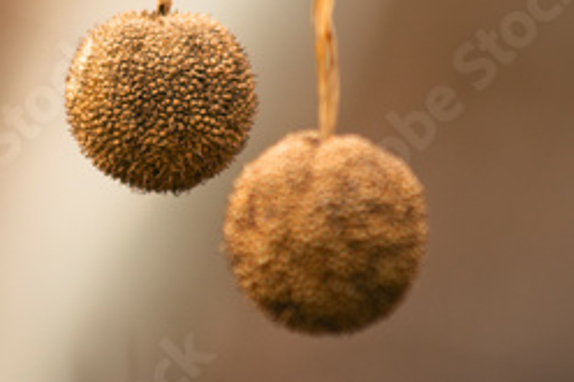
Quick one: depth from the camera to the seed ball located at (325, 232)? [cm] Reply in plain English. 21.9 cm.
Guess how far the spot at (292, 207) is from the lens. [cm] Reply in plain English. That's 22.1 cm.
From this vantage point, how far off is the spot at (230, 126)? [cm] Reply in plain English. Its depth is about 24.7 cm.
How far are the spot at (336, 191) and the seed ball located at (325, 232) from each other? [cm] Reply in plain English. I get 0.6 cm.
